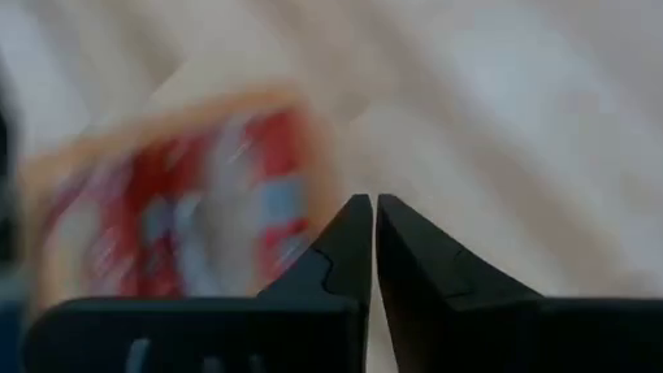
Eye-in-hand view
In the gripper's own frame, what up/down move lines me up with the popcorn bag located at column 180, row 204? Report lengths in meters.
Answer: 0.10 down
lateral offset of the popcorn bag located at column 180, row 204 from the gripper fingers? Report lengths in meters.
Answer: 0.13 to the left
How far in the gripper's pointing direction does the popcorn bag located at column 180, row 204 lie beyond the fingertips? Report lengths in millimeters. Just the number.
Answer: 183
